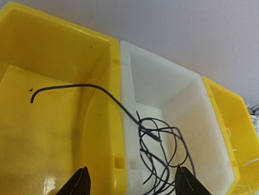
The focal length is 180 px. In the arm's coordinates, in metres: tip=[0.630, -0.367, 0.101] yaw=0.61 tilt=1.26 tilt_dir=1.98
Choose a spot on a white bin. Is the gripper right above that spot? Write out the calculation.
White bin: at (191, 95)
Going straight down, the gripper lands at: (128, 178)
Offset right in the image ≈ 0.098 m
Offset up in the image ≈ 0.114 m
Image right, in the arm's axes = (cos(yaw), sin(yaw)) = (cos(0.61), sin(0.61)) = (0.820, 0.573)
Image up, in the arm's axes = (-sin(yaw), cos(yaw)) = (-0.573, 0.820)
Move = offset right * image right + offset up * image up = 0.098 * (0.820, 0.573) + 0.114 * (-0.573, 0.820) = (0.015, 0.150) m
New position = tip + move = (0.630, -0.367) + (0.015, 0.150) = (0.645, -0.217) m
Distance to move = sqrt(0.015^2 + 0.150^2) = 0.151 m
Lined up (within 0.02 m)? 0.151 >= 0.02, so no
